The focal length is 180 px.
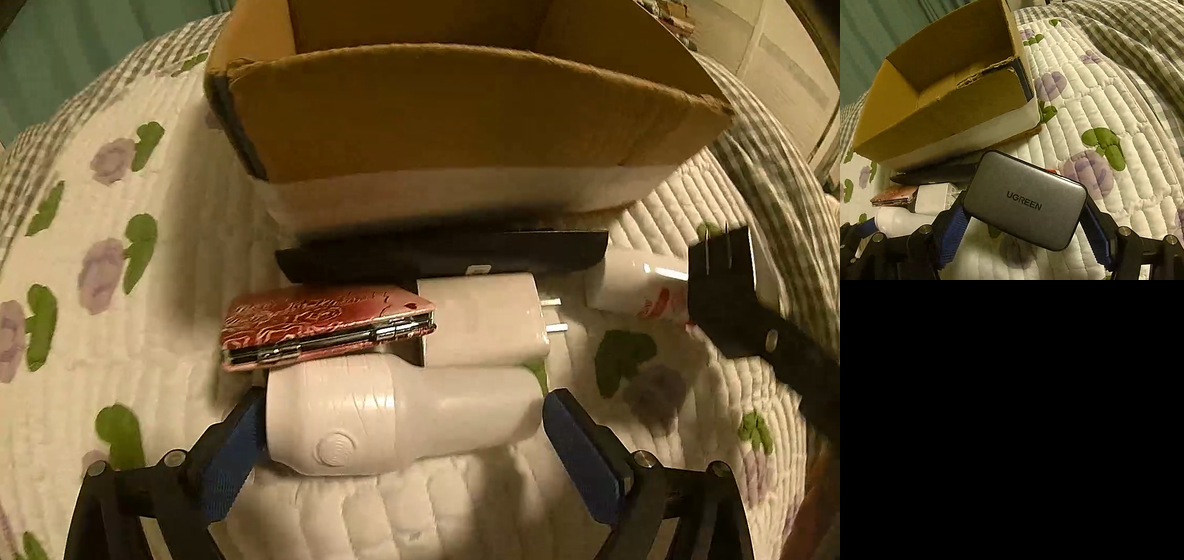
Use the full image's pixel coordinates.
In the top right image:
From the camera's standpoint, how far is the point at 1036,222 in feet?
0.29

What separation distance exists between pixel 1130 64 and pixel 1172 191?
0.522ft

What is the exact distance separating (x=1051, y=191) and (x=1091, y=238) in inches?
1.43

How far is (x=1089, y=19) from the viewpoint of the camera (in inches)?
9.57

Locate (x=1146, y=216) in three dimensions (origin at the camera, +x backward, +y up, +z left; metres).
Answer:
(-0.103, -0.061, -0.108)

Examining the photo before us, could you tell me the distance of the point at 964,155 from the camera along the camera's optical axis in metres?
0.20

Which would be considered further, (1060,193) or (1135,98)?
(1135,98)

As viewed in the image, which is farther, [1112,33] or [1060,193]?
[1112,33]

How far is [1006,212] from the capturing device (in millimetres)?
91

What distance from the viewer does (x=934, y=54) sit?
0.858ft

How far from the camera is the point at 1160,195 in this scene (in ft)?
0.34

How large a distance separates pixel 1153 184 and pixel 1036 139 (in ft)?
0.43

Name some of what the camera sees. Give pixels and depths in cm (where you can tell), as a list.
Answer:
- grey checked duvet (1170,68)
- grey UGREEN charger (1026,199): 9.2 cm
- box (945,92)

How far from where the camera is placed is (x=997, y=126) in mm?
167

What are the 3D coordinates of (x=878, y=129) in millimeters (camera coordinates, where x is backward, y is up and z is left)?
(-201, 17, 191)

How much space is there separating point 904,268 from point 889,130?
0.13 m

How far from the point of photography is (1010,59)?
11.2cm
